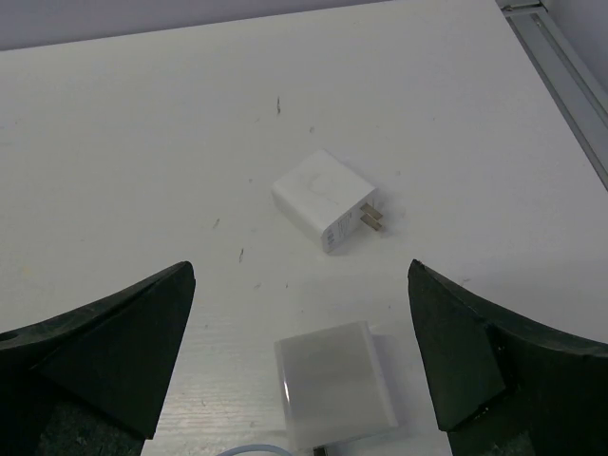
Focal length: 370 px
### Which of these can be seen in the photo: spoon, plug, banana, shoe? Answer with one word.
Plug

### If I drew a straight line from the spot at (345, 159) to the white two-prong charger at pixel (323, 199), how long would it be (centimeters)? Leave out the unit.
7.2

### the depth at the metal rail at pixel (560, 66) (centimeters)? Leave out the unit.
36.5

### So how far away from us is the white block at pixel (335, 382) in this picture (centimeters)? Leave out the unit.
19.2

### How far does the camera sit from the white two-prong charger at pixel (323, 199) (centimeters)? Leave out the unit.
25.2

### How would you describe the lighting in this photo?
Dim and soft

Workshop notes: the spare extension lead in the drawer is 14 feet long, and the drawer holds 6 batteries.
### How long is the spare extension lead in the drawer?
The spare extension lead is 14 feet long.

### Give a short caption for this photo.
Gripper above a scuffed pale surface

